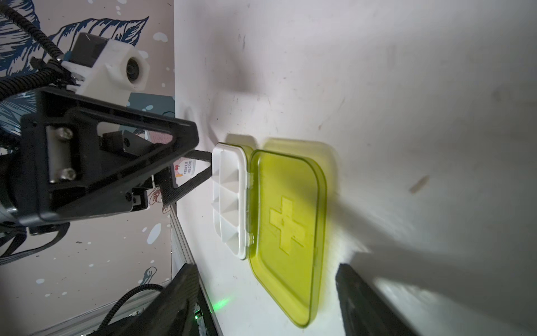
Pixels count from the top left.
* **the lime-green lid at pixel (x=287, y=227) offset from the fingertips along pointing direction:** 3.6 centimetres
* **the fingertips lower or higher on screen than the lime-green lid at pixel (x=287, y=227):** lower
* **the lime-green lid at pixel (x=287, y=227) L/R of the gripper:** right
